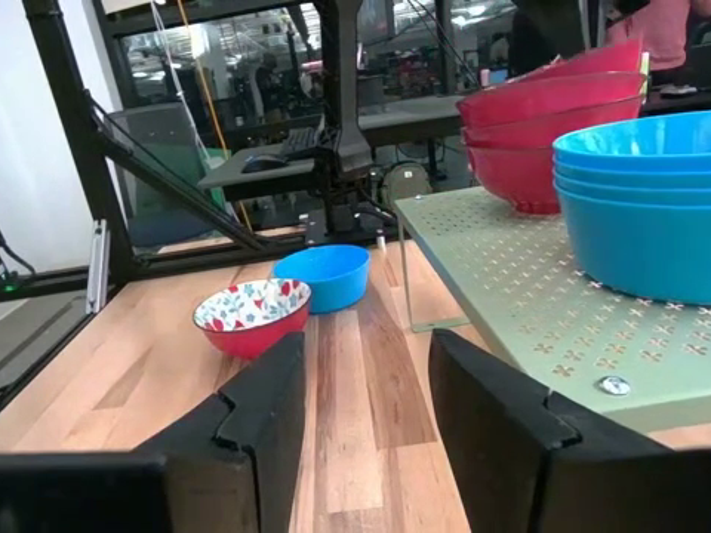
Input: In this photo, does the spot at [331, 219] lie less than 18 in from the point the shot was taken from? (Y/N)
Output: N
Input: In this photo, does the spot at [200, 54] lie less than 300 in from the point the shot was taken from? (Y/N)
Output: Y
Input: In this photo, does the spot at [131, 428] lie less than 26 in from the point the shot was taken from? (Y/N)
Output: Y
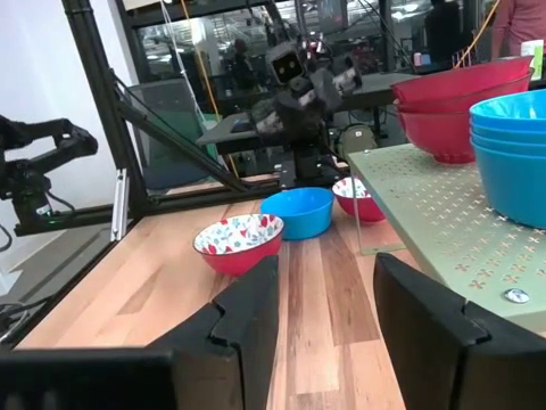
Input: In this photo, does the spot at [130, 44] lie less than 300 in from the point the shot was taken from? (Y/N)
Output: Y
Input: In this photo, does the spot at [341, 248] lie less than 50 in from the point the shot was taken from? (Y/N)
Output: Y
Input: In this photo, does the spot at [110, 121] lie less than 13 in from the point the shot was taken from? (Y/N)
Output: N
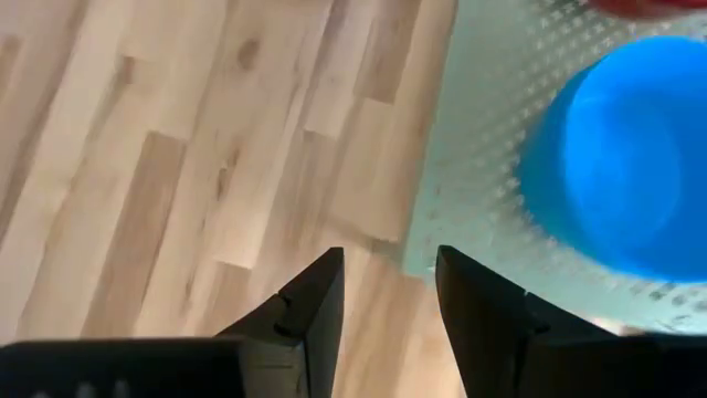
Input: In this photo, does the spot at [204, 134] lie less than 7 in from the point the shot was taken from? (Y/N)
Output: N
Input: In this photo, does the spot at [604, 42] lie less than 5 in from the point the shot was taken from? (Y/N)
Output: N
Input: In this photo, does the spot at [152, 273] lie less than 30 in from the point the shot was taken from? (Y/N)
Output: Y
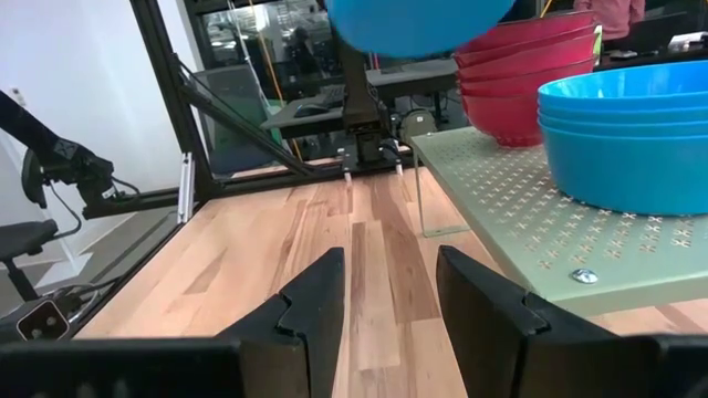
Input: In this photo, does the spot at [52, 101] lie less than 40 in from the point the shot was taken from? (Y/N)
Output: N
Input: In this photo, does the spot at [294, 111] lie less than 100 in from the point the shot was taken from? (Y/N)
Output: Y
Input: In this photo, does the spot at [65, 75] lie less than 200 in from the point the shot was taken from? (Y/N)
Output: Y
